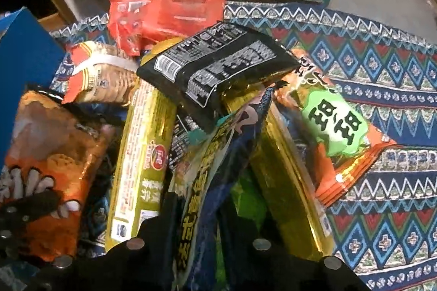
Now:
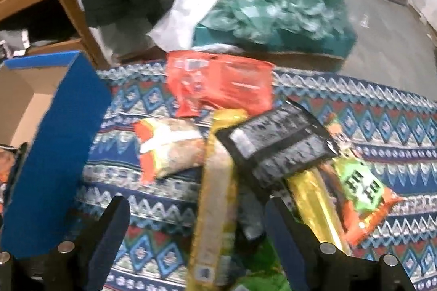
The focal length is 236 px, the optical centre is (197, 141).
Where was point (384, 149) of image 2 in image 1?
[373, 89]
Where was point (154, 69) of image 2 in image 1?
[102, 19]
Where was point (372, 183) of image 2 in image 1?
[349, 115]
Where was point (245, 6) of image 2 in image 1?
out of view
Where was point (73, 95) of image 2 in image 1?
[16, 50]
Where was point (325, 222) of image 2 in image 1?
[282, 170]
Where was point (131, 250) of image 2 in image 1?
hidden
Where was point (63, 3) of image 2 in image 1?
out of view
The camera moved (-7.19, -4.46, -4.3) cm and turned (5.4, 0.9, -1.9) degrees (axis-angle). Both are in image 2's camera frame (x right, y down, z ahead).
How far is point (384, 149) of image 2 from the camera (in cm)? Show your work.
Match in image 1: (373, 89)
Lens distortion: too large to triangulate
Depth by eye: about 26.5 cm
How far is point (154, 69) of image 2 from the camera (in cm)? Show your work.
Match in image 1: (102, 19)
Lens distortion: too large to triangulate
Depth by eye: about 34.9 cm
